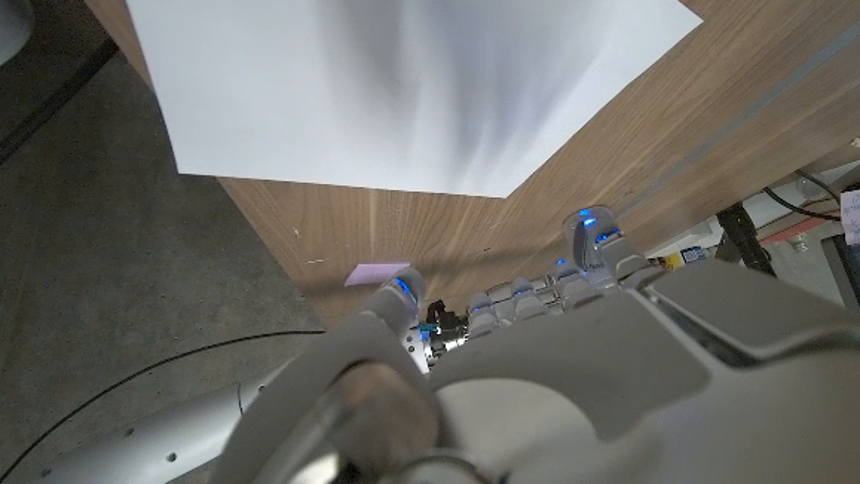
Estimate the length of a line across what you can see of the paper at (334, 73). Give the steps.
Actual size ~ 29.2 cm
Endpoints: (152, 73), (640, 73)
Size in the image = 640 - 152 = 488 px
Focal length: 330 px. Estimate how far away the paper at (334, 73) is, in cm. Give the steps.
Distance from the camera = focal length * actual size / size in the image = 330 * 29.2 / 488 = 19.7 cm
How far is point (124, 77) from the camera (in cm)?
94.0
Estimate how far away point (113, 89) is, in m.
0.922
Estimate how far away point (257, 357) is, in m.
0.846
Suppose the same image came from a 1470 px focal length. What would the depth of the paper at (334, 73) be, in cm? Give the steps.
Distance from the camera = focal length * actual size / size in the image = 1470 * 29.2 / 488 = 88.0 cm
